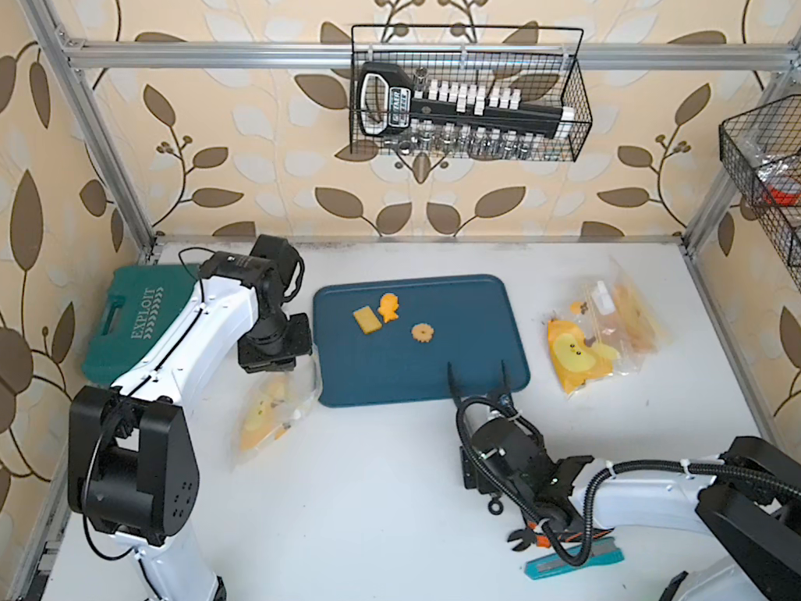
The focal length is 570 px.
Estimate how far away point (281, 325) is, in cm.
74.9
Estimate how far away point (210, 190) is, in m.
1.171
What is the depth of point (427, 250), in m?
1.225
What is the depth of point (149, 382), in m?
0.500
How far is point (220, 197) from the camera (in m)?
1.190
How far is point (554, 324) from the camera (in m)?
1.052
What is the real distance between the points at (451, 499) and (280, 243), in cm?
46.4
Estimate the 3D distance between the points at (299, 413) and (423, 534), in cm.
25.6
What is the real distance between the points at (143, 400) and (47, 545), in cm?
55.1
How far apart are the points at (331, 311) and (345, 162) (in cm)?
28.9
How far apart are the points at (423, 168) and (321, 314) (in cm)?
34.8
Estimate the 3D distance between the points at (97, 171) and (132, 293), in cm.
24.4
